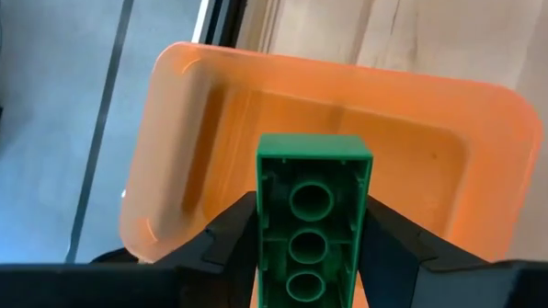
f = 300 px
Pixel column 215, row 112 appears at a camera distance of 8.7 in.
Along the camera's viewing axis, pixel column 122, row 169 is 58.0 in out.
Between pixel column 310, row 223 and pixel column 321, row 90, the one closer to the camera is pixel column 310, row 223.
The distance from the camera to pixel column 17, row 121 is 72.9 in.
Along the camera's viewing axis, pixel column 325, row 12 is 7.8 in out.
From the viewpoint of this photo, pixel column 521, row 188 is 5.9 in away.
